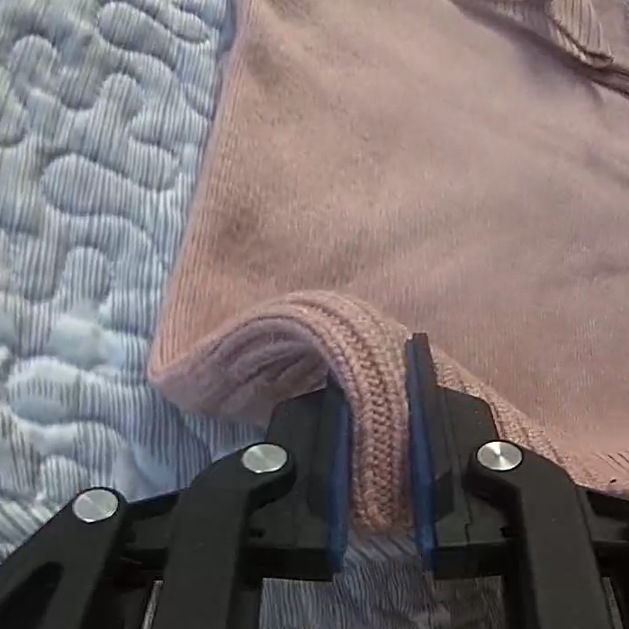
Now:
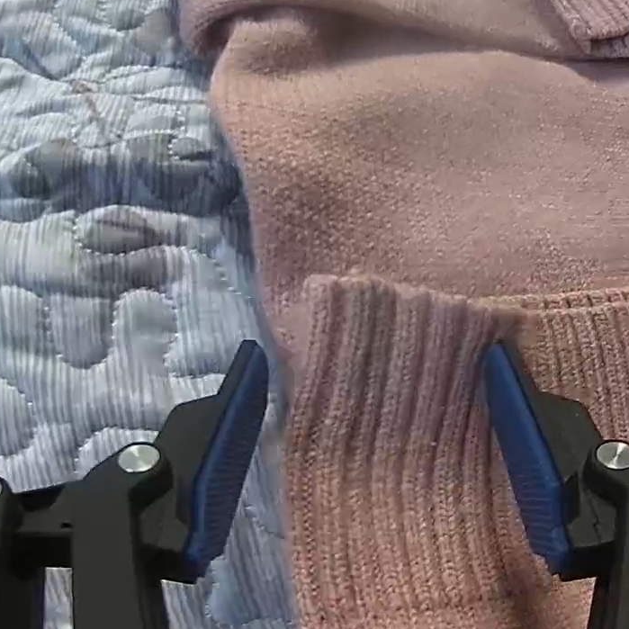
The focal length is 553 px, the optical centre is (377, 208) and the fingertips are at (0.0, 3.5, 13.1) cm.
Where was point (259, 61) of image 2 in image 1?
out of view
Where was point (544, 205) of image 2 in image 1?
[405, 44]
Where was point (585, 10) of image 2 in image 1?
out of view
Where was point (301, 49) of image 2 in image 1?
out of view
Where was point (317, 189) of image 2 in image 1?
out of view
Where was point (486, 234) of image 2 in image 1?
[365, 32]
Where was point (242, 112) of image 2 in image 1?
out of view
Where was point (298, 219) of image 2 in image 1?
out of view
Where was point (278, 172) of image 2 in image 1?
out of view
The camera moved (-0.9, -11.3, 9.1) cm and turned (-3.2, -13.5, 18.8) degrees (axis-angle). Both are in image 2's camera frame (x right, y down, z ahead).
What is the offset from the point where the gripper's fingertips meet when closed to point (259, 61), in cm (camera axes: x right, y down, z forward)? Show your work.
In image 1: out of view, so can't triangulate
Estimated depth ≈ 16.1 cm
Right of the camera ≈ -3.6 cm
Down from the camera ≈ -4.4 cm
Offset = (right, down, depth) - fingertips = (-3.6, -4.4, 16.1) - (0.0, 3.5, 13.1) = (-3.6, -7.9, 3.0) cm
Between the fingers? no
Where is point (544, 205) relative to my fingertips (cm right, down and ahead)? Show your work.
In image 1: (405, 44)
Lens distortion: small
With the camera's turn undone = (405, 44) rotated by (3.2, 13.5, -18.8) degrees = (476, -17)
Parallax in y = -17 - 205 = -222 px
Pixels from centre = -17 - 208 = -225 px
Depth = (focal length × move down - pixels from centre × move ahead) / parallax = (553 × (-11.3) - (-225) × 9.1) / (-222) = (-6248.9 - (-2047.5)) / (-222) = -4201.4 / (-222) = 18.9 cm
Right of the camera ≈ 5.9 cm
Down from the camera ≈ -0.1 cm
Offset = (right, down, depth) - fingertips = (5.9, -0.1, 18.9) - (0.0, 3.5, 13.1) = (5.9, -3.6, 5.8) cm
Between the fingers? no
